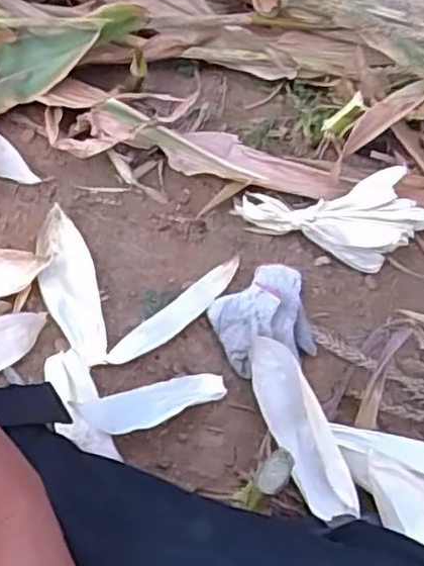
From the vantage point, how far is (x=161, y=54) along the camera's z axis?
1.10 m

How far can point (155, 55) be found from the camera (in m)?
1.10

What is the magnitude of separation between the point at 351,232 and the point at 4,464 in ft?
2.29

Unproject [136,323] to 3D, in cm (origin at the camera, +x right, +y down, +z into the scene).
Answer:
(-10.0, 5.4, 89.9)

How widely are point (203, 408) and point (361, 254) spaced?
30.6 cm

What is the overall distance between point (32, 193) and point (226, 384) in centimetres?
41.7

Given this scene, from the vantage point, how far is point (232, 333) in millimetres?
886

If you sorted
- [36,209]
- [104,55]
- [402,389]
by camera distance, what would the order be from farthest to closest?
[104,55], [36,209], [402,389]

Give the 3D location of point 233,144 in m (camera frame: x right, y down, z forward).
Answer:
(0.034, -0.219, 1.056)

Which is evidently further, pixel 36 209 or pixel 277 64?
pixel 277 64

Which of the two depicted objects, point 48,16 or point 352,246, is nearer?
point 352,246

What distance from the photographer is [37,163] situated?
105.0cm

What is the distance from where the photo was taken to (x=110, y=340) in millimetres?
880

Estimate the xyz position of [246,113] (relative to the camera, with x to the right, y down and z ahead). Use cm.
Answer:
(5.8, -28.3, 112.1)

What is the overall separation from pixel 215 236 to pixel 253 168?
130mm

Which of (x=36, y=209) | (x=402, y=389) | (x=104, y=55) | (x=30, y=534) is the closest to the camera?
(x=30, y=534)

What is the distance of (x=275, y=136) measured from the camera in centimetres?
109.7

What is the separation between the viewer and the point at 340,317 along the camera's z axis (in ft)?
3.05

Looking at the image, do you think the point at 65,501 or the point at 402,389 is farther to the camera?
the point at 402,389

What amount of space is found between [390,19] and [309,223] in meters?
0.33

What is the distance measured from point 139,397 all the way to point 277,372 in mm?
167

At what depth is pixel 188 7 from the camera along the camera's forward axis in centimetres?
107.8

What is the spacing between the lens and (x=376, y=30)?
0.96m
